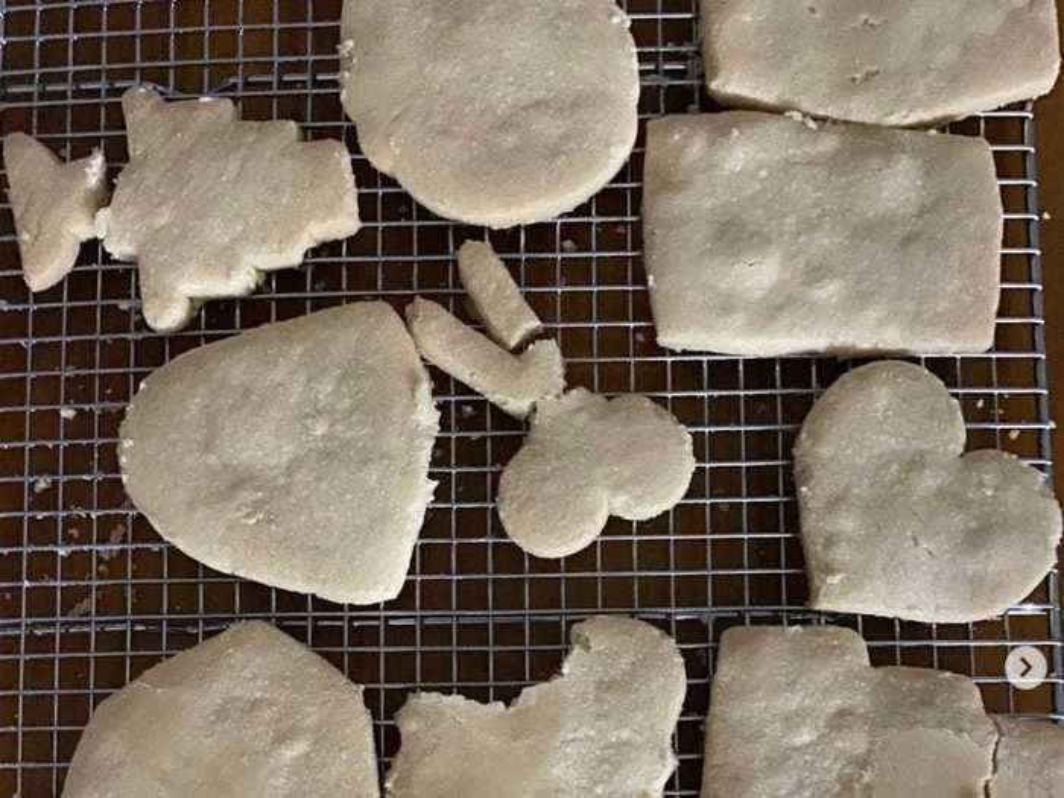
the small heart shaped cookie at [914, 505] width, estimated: 7.2 centimeters
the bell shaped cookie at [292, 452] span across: 8.1 centimeters
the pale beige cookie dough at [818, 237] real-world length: 9.3 centimeters
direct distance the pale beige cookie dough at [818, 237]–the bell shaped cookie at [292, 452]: 14.9 centimeters
